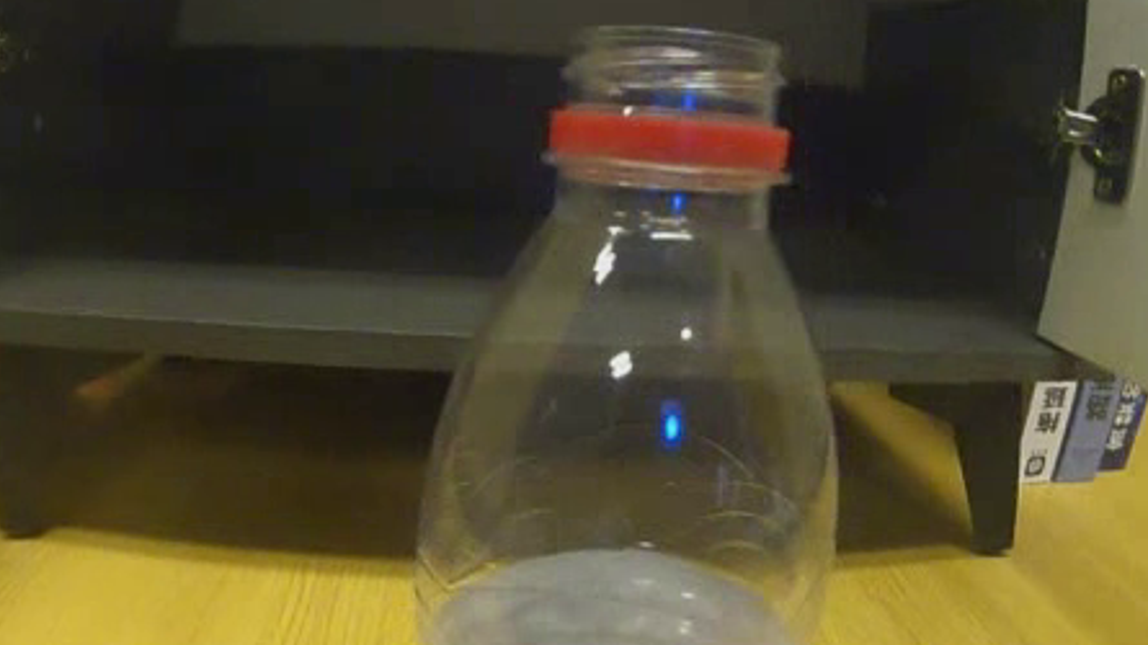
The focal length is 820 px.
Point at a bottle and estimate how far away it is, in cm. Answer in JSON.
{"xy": [628, 527], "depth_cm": 9.6}
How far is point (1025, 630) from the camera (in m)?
0.311
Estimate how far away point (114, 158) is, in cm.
40.6
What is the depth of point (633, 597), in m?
0.096
